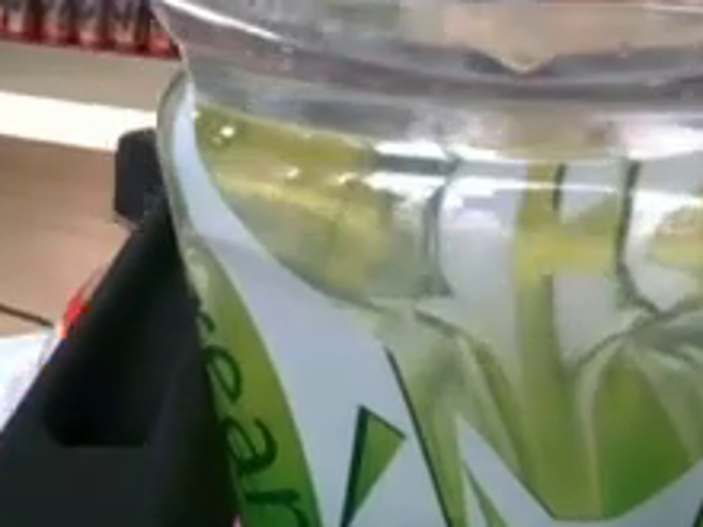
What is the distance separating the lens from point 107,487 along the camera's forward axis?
0.262 feet

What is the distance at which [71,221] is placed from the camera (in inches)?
22.67

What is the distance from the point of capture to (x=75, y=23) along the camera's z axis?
5.834 ft

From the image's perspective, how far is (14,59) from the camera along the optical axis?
1.678ft

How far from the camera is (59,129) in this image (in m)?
0.425

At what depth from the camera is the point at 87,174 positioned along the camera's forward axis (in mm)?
570

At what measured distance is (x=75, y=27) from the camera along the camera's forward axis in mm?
1783

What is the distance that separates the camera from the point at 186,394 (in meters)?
0.089
